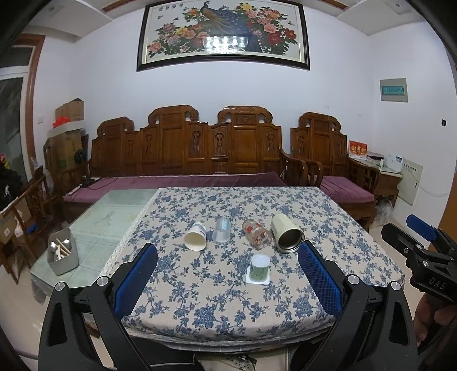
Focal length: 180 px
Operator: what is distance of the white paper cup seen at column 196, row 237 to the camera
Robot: 0.521 m
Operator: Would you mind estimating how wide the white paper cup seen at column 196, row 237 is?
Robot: 0.068 m
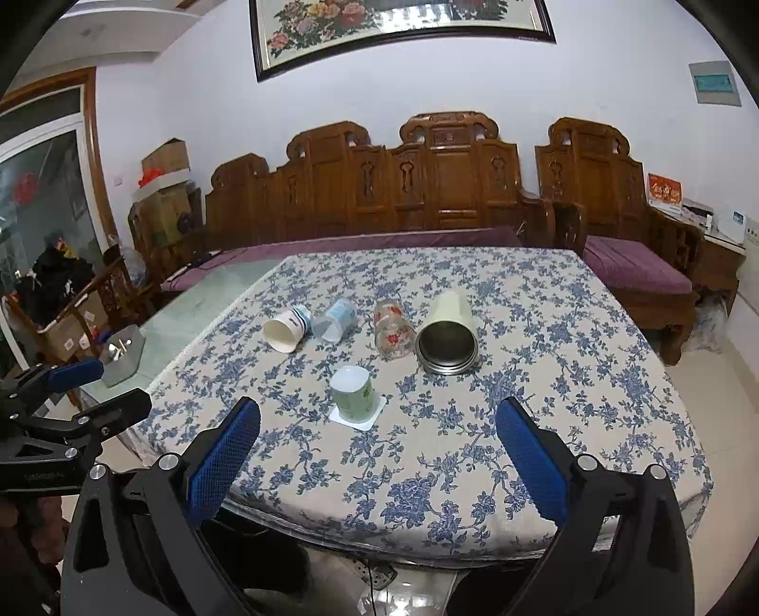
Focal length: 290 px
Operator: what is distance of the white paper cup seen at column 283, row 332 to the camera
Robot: 0.509 m
